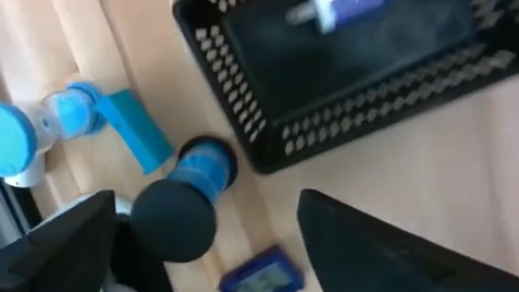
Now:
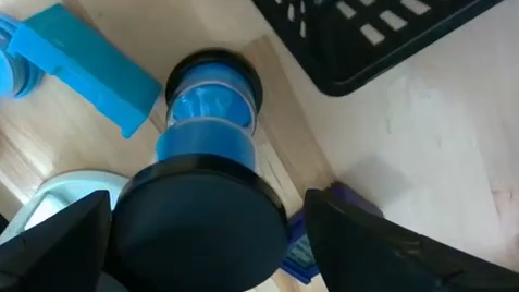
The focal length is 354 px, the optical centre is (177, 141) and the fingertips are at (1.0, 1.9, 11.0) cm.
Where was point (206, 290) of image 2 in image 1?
[168, 253]
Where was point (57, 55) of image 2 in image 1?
[119, 116]
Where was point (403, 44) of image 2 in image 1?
[296, 155]
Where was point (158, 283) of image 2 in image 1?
[143, 242]
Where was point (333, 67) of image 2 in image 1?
[264, 160]
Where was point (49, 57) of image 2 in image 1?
[114, 117]
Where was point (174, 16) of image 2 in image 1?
[192, 112]
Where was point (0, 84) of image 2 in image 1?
[81, 124]
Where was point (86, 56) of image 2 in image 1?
[135, 121]
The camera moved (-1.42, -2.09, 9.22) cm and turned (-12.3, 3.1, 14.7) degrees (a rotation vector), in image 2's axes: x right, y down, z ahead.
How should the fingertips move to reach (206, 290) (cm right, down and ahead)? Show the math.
Match in image 1: (168, 253)
Lens distortion: small
Without the rotation = (168, 253) rotated by (12.3, -3.1, -14.7) degrees = (168, 175)
Shift in y = 175 − 290 = -115 px
Pixels from centre = 175 − 141 = 34 px
Depth = (focal length × move down − pixels from centre × move ahead) / shift = (354 × (-2.09) − 34 × 9.22) / (-115) = (-739.86 − 313.48) / (-115) = -1053.34 / (-115) = 9.2 cm
Right of the camera = (x − centre x) × depth / focal length = (206 − 177) × 9.2 / 354 = 0.8 cm
Down from the camera = (y − centre y) × depth / focal length = (290 − 141) × 9.2 / 354 = 3.9 cm
From the fingertips = (right, down, depth) − fingertips = (0.8, 3.9, 9.2) − (1.0, 1.9, 11.0) = (-0.2, 2.0, -1.8) cm
Would the fingertips close on that exact spot? maybe
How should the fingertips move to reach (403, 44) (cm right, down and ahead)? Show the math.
Match in image 1: (296, 155)
Lens distortion: small
Without the rotation = (296, 155) rotated by (12.3, -3.1, -14.7) degrees = (268, 51)
Shift in x = 268 − 403 = -135 px
Pixels from centre = 268 − 177 = 91 px
Depth = (focal length × move right − pixels from centre × move ahead) / shift = (354 × (-1.42) − 91 × 9.22) / (-135) = (-502.68 − 839.02) / (-135) = -1341.7 / (-135) = 9.9 cm
Right of the camera = (x − centre x) × depth / focal length = (403 − 177) × 9.9 / 354 = 6.3 cm
Down from the camera = (y − centre y) × depth / focal length = (44 − 141) × 9.9 / 354 = -2.7 cm
From the fingertips = (right, down, depth) − fingertips = (6.3, -2.7, 9.9) − (1.0, 1.9, 11.0) = (5.3, -4.6, -1.1) cm
Would the fingertips close on that exact spot? no
